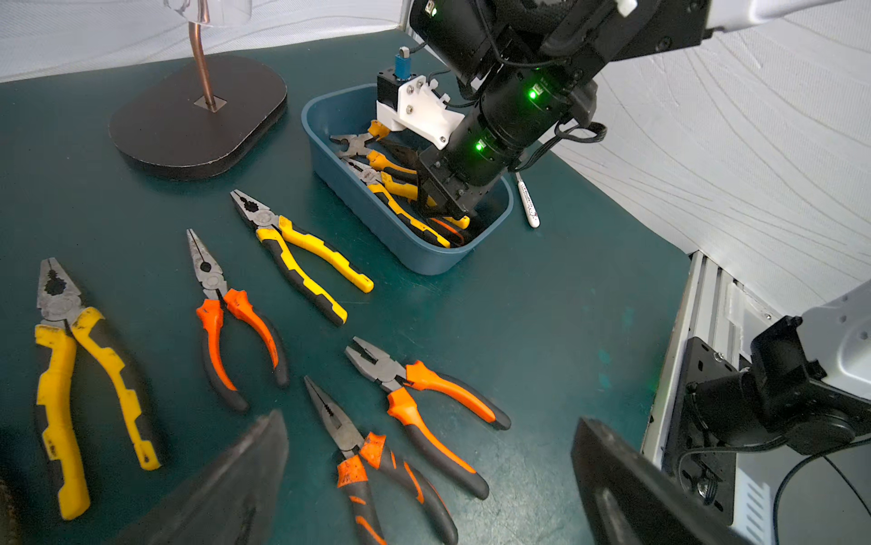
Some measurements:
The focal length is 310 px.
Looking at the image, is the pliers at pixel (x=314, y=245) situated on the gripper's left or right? left
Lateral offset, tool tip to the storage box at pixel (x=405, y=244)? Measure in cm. 2.5 cm to the left
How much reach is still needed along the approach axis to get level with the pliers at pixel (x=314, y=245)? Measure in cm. 22.4 cm
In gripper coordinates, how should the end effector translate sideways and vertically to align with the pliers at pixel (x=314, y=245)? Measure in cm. 11.8 cm to the left and 3.7 cm down
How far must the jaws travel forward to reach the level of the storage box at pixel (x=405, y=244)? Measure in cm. 22.2 cm
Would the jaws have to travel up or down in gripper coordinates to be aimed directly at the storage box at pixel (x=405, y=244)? down
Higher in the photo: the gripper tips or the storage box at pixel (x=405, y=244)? the storage box at pixel (x=405, y=244)
